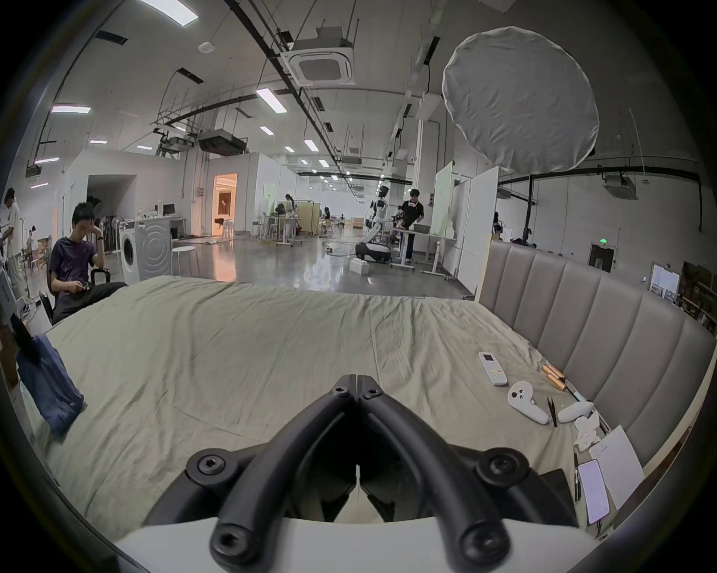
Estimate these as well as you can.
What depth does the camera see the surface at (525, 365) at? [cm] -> Close to 50.7 cm.
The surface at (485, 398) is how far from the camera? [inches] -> 15.9 in, roughly.
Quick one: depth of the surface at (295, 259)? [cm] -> About 397.2 cm.
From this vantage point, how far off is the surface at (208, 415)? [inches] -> Roughly 11.3 in.
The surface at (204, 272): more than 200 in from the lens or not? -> Nope.
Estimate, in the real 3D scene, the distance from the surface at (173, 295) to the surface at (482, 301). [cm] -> Roughly 151.1 cm.
